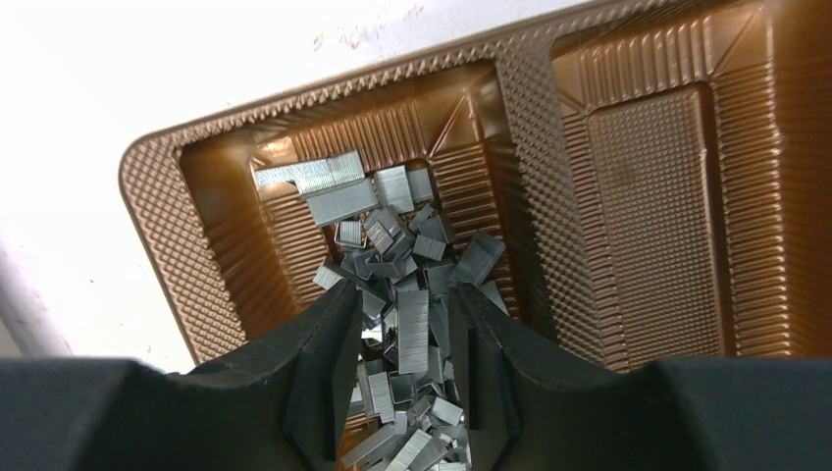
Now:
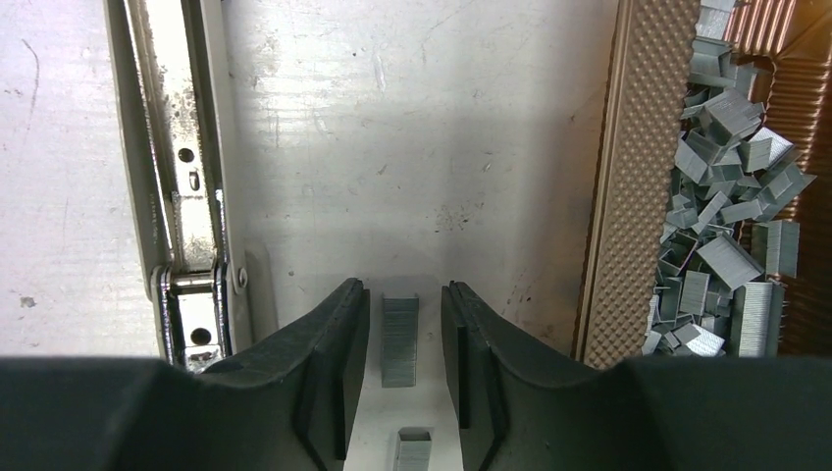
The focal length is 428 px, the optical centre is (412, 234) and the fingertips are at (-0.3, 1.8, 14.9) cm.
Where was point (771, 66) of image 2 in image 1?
[427, 162]
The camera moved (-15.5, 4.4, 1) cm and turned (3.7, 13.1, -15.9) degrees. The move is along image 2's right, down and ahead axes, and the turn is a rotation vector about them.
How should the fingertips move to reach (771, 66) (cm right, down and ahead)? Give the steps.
In image 1: (427, 162)
Lens distortion: small
With the camera's turn undone = (427, 162) rotated by (-3.7, -13.1, 15.9) degrees = (345, 182)
Shift in x = 345 - 771 = -426 px
Pixels from centre = 345 - 412 = -67 px
Depth = (focal length * move right - pixels from centre * move ahead) / shift = (428 * (-15.5) - (-67) * 1) / (-426) = (-6634 - (-67)) / (-426) = -6567 / (-426) = 15.4 cm
Right of the camera: about 13.1 cm
Down from the camera: about -6.2 cm
Offset = (right, down, depth) - fingertips = (13.1, -6.2, 15.4) - (-0.3, 1.8, 14.9) = (13.4, -8.0, 0.5) cm
If I closed now, would that point be between the fingertips? no
